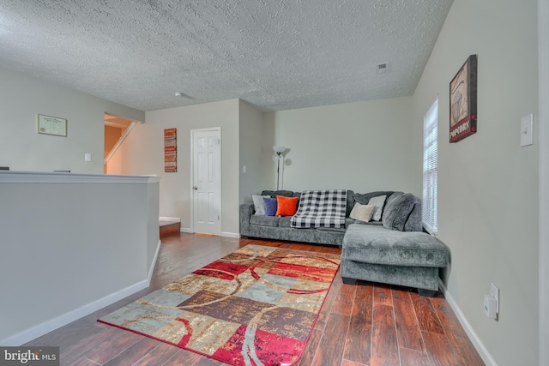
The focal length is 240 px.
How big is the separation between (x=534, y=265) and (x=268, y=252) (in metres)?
2.80

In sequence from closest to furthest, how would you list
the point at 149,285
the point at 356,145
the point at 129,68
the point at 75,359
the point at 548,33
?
the point at 548,33
the point at 75,359
the point at 149,285
the point at 129,68
the point at 356,145

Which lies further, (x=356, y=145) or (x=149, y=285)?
(x=356, y=145)

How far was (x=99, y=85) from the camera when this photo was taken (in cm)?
364

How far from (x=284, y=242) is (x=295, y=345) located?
2.61m

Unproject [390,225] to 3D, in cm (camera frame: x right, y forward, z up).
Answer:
(138, 281, -51)

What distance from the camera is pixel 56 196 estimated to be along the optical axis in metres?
1.63

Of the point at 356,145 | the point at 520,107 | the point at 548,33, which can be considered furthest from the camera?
the point at 356,145

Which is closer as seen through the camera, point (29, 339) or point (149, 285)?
point (29, 339)

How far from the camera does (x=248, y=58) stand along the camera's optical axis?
2.81 m

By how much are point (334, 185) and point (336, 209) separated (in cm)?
76

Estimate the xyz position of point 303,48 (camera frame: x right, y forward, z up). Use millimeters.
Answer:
(312, 2566, 1463)

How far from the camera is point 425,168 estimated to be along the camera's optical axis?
10.1 feet

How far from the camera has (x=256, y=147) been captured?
4.83m

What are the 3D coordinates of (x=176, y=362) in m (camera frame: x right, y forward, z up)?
(-0.55, 1.32, -1.00)

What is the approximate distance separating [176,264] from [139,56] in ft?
8.26

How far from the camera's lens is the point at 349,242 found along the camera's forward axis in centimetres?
231

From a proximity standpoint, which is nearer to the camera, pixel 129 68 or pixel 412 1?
pixel 412 1

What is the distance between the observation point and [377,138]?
14.3ft

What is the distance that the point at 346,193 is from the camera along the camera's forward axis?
4.22 meters

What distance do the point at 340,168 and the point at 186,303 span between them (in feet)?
11.6

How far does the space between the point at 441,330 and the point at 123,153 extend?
6.08m

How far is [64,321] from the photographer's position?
166 centimetres
